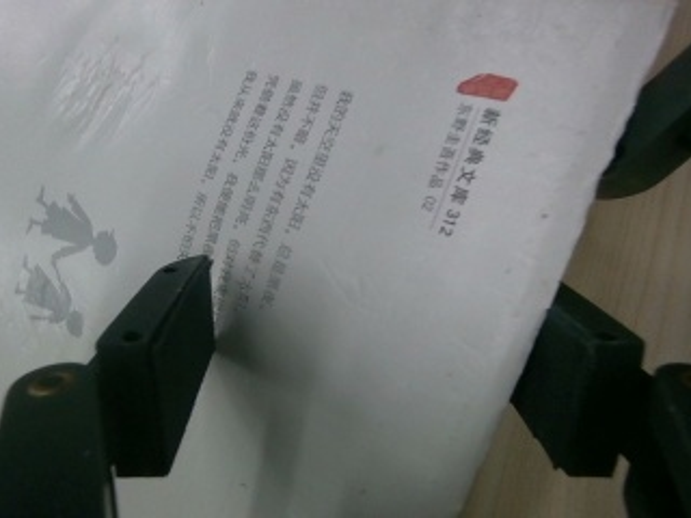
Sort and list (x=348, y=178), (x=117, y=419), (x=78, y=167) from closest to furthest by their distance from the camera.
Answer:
(x=117, y=419)
(x=348, y=178)
(x=78, y=167)

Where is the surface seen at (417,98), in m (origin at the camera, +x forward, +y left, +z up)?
(0.085, -0.013, 0.029)

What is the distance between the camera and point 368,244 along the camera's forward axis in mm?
83

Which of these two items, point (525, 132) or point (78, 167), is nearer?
point (525, 132)

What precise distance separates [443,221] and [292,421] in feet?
0.15

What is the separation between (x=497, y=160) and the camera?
0.257 feet

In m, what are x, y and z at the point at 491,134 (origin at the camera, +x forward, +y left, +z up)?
(0.079, -0.024, 0.020)

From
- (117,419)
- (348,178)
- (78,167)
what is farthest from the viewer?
(78,167)

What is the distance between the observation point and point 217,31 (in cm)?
10.3

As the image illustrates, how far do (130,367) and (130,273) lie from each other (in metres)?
0.04

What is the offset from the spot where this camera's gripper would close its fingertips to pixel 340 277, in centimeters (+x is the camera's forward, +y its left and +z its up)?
(-2.9, 0.1, 0.3)

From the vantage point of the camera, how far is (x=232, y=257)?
9.2cm

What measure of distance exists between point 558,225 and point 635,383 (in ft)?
0.08

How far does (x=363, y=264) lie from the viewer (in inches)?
3.28

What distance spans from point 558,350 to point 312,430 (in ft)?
0.14

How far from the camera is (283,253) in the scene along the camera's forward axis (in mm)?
88

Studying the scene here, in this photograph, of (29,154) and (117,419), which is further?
(29,154)

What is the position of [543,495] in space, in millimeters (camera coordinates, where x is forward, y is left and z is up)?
(131, -53, -64)

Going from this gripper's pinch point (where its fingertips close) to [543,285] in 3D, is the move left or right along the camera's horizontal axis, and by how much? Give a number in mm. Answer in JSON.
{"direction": "right", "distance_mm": 31}

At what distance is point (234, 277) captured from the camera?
9.1cm

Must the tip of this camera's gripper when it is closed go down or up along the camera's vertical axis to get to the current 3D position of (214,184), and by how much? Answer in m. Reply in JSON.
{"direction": "up", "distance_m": 0.022}

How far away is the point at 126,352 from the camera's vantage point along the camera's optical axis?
0.06 meters

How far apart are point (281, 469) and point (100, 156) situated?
0.280 feet

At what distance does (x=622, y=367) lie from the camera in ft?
0.22

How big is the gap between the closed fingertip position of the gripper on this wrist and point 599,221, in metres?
0.10
